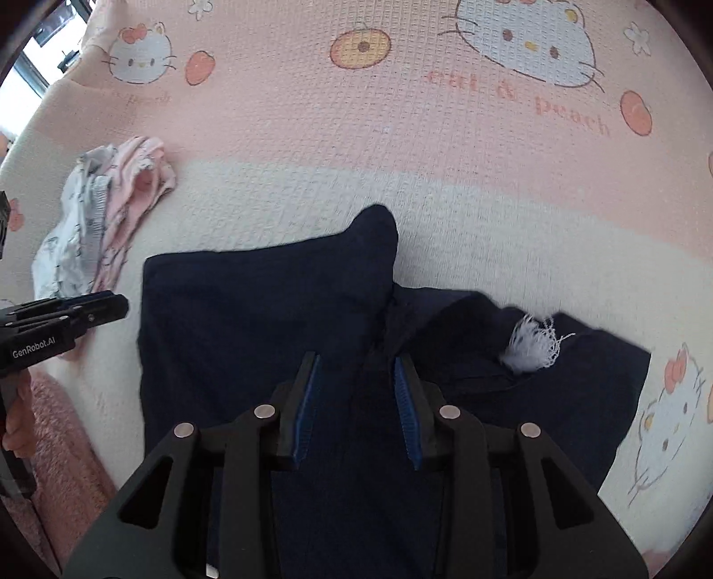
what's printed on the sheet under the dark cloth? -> It has cartoon cat faces with bows, plus small fruit and flower shapes.
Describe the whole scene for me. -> A dark navy piece of fabric lies spread on a pink and cream sheet with cartoon prints, with a white tassel-like tuft on its right side. Black gripper jaws with blue inner faces reach in from the bottom. At the left are some crumpled pale cloths, another black device marked GenRobot.AI, and part of a hand.
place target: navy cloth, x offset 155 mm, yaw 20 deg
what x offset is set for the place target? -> 155 mm
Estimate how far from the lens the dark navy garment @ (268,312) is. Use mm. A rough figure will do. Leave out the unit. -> 195
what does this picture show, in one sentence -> A wrist or gripper camera view of black jaws over a dark navy cloth on a pink and cream printed sheet.
